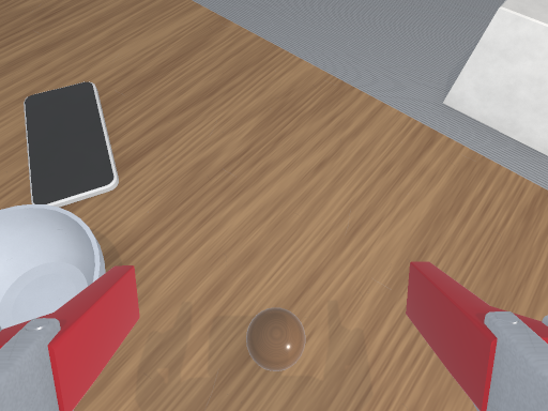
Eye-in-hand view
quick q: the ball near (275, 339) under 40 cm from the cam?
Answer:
yes
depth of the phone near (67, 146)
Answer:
Approximately 31.9 cm.
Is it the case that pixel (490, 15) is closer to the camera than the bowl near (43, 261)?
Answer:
no
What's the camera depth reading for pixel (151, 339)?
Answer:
Its depth is about 24.1 cm.
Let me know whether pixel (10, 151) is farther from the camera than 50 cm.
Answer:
no
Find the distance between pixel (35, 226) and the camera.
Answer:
Somewhere near 25.2 cm.
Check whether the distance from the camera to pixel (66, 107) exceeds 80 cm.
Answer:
no
